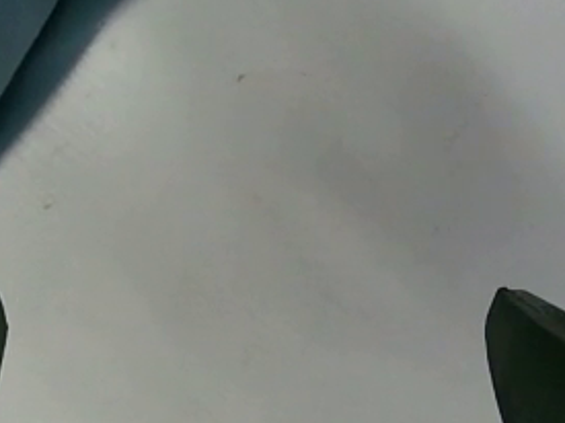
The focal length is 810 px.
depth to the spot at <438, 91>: 23.4 centimeters.
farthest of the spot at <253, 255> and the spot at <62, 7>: The spot at <253, 255>.
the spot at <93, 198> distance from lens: 23.9 centimeters.
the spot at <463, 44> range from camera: 22.9 centimeters.
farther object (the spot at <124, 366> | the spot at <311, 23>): The spot at <124, 366>.
